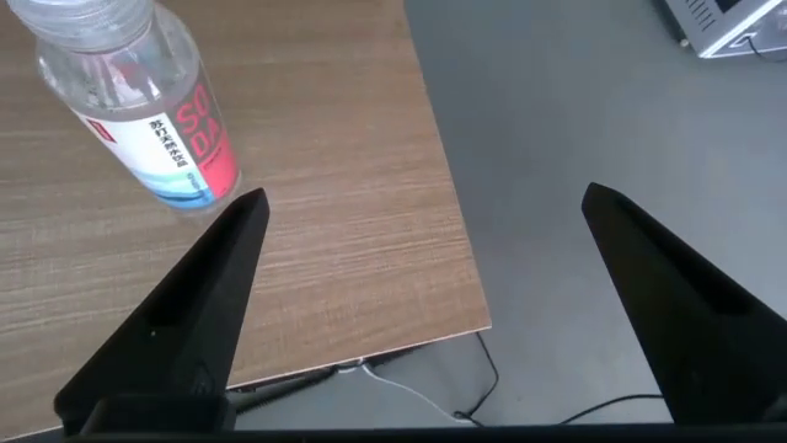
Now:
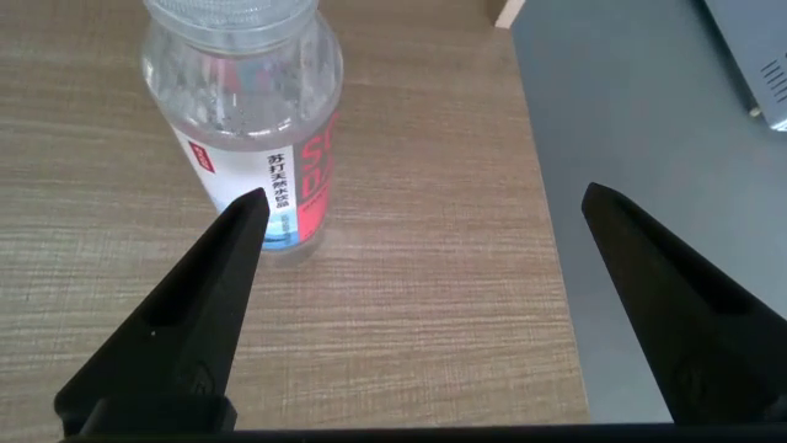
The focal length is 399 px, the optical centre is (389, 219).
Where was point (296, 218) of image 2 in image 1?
[202, 176]
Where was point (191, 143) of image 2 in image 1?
[89, 120]
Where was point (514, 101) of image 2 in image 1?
[407, 60]
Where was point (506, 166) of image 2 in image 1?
[403, 118]
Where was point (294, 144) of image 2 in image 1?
[167, 111]
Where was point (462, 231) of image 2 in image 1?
[369, 178]
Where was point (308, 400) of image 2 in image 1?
[249, 329]
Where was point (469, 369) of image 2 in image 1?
[383, 288]
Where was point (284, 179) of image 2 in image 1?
[172, 140]
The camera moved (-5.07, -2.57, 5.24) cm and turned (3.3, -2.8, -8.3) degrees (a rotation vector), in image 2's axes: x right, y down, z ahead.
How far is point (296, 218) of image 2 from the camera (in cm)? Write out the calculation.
In image 1: (202, 176)
Lens distortion: small
Corrected for the turn = (202, 176) rotated by (-3.3, 2.8, 8.3) degrees = (233, 175)
Parallax in x = 233 - 296 = -63 px
Pixels from centre = 233 - 389 = -156 px
Depth = (focal length × move right - pixels from centre × move ahead) / parallax = (399 × (-5.07) - (-156) × 5.24) / (-63) = (-2022.93 - (-817.44)) / (-63) = -1205.49 / (-63) = 19.1 cm
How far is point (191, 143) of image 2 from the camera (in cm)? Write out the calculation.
In image 1: (89, 120)
Lens distortion: small
Corrected for the turn = (89, 120) rotated by (-3.3, 2.8, 8.3) degrees = (137, 108)
Parallax in x = 137 - 191 = -54 px
Pixels from centre = 137 - 389 = -252 px
Depth = (focal length × move right - pixels from centre × move ahead) / parallax = (399 × (-5.07) - (-252) × 5.24) / (-54) = (-2022.93 - (-1320.48)) / (-54) = -702.45 / (-54) = 13.0 cm
